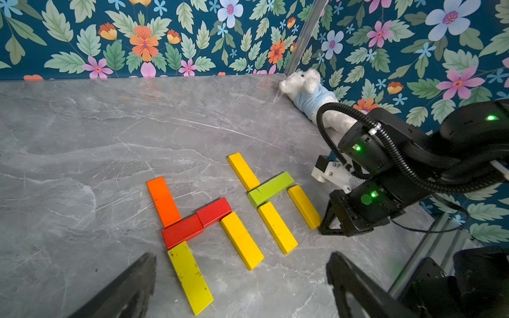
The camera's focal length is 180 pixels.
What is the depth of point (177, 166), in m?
0.372
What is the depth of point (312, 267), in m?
0.327
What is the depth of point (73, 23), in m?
0.395
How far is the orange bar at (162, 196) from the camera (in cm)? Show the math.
Actual span ≈ 8.7 cm
Endpoints: (155, 179), (173, 224)
Span in pixels = sqrt((173 - 155)^2 + (224 - 179)^2) = 48 px
Distance from the camera = focal length * actual span / span in pixels = 180 * 8.7 / 48 = 32.6 cm
